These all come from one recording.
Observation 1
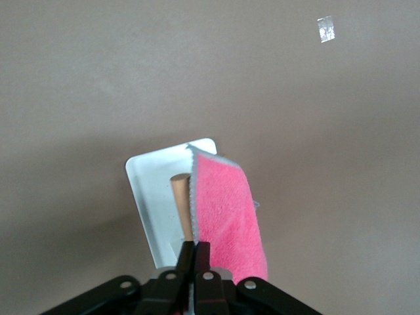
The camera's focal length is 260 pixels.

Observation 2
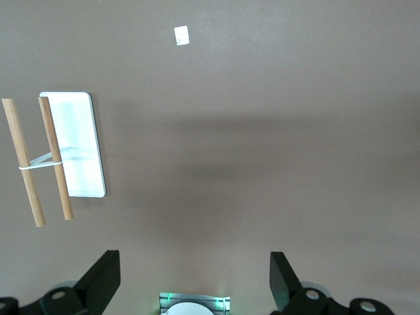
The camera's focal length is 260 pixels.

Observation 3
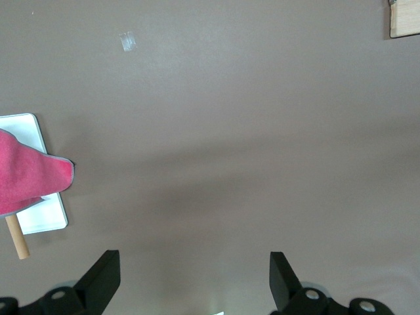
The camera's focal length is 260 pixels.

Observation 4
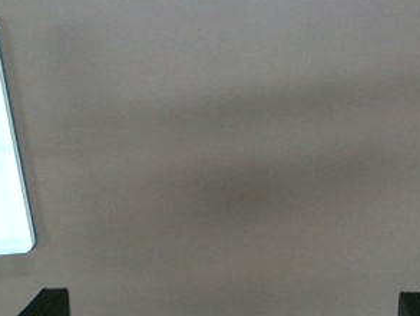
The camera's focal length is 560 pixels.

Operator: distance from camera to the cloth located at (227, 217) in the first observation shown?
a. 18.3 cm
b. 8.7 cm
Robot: a.
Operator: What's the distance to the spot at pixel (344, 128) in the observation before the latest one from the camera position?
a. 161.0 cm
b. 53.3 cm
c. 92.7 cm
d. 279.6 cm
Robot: b.
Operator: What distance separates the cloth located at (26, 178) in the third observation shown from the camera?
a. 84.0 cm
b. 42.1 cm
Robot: b.
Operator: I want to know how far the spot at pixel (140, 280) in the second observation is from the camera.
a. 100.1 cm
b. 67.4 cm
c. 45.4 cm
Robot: b.
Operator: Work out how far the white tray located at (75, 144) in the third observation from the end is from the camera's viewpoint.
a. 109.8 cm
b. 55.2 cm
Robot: b.
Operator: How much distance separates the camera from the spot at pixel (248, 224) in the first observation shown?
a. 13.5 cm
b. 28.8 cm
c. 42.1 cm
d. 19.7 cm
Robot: d.
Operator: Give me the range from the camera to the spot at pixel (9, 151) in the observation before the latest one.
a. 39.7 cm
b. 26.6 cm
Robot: a.
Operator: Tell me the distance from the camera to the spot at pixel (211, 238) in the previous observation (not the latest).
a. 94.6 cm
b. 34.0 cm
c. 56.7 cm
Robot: c.
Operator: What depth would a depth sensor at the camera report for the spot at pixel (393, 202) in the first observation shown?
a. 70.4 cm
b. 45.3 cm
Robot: b.
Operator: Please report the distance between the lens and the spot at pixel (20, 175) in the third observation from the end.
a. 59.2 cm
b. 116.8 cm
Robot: a.
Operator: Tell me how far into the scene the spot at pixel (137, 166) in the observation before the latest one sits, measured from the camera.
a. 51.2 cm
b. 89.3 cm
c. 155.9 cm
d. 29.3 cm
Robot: a.
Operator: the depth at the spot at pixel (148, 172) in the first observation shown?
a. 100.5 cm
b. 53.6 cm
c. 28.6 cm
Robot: c.
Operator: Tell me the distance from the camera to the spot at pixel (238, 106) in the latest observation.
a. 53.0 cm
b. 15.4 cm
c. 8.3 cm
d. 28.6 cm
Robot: a.
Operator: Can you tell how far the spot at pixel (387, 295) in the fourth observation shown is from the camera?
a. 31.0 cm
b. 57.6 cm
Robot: b.
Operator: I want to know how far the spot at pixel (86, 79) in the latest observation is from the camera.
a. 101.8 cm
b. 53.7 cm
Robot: b.
